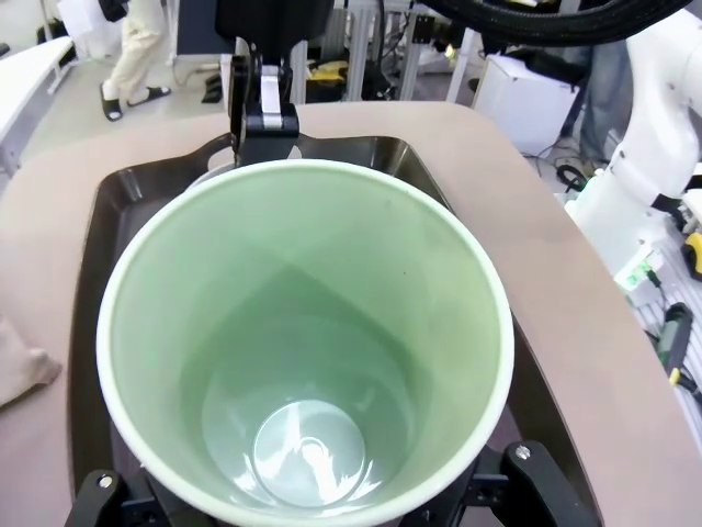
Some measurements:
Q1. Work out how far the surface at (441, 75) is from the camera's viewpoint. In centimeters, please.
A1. About 254.2 cm.

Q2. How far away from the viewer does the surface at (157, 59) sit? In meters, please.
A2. About 2.406 m.

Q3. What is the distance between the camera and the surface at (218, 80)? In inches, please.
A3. About 84.4 in.

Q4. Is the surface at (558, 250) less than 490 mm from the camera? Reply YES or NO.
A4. YES.

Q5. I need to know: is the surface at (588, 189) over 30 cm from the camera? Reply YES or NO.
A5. YES.

